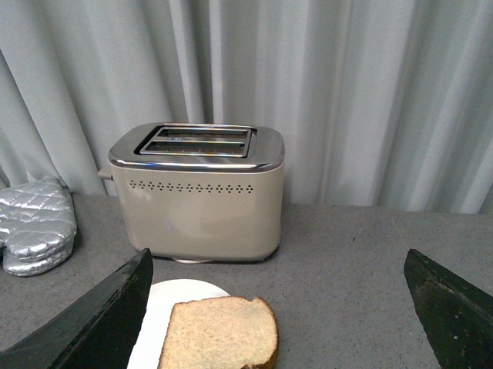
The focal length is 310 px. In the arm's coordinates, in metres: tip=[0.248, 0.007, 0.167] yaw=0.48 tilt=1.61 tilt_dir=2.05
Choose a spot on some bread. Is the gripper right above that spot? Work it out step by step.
Bread: pixel (224, 333)
Spot straight below the gripper: below the picture
Offset right in the picture ≈ -0.043 m
Offset up in the picture ≈ 0.159 m
Picture right, in the arm's axes = (cos(yaw), sin(yaw)) = (cos(0.48), sin(0.48)) = (0.887, 0.462)
Picture up, in the arm's axes = (-sin(yaw), cos(yaw)) = (-0.462, 0.887)
Move = offset right · picture right + offset up · picture up = -0.043 · (0.887, 0.462) + 0.159 · (-0.462, 0.887) = (-0.112, 0.121) m
Goal = tip + move = (0.248, 0.007) + (-0.112, 0.121) = (0.136, 0.128) m
Length of the move = √((-0.112)² + 0.121²) = 0.165 m
Lined up (within 0.02 m)? 0.165 ≥ 0.02, so no
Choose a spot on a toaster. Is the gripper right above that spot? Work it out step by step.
Toaster: pixel (196, 193)
Spot straight below the gripper: below the picture
Offset right in the picture ≈ -0.082 m
Offset up in the picture ≈ 0.286 m
Picture right, in the arm's axes = (cos(yaw), sin(yaw)) = (cos(0.48), sin(0.48)) = (0.887, 0.462)
Picture up, in the arm's axes = (-sin(yaw), cos(yaw)) = (-0.462, 0.887)
Move = offset right · picture right + offset up · picture up = -0.082 · (0.887, 0.462) + 0.286 · (-0.462, 0.887) = (-0.205, 0.216) m
Goal = tip + move = (0.248, 0.007) + (-0.205, 0.216) = (0.043, 0.223) m
Length of the move = √((-0.205)² + 0.216²) = 0.298 m
Lined up (within 0.02 m)? 0.298 ≥ 0.02, so no
